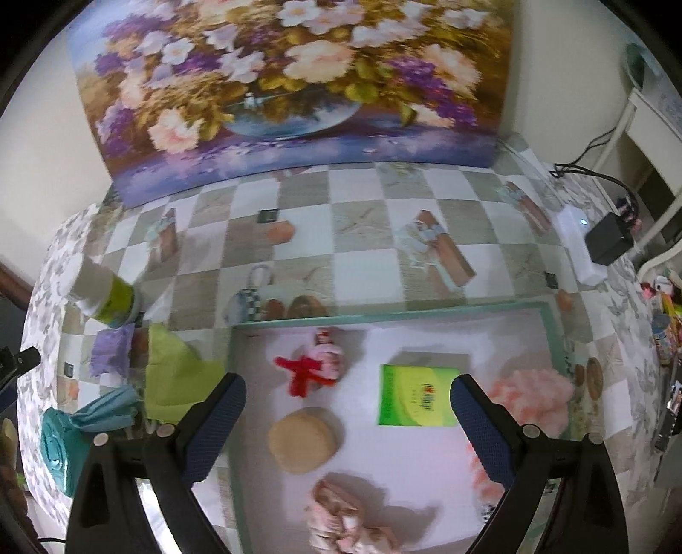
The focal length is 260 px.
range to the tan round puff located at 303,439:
18 cm
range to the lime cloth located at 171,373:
19 cm
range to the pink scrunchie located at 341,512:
15 cm
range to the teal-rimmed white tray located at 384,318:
21 cm
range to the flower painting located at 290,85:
22 cm
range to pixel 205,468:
6 cm
